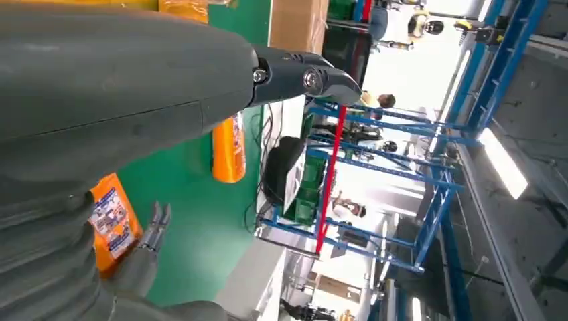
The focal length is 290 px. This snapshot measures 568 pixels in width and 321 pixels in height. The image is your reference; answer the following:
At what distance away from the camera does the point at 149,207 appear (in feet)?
1.750

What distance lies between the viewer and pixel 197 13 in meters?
0.506

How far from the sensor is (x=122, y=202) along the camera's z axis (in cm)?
44.1
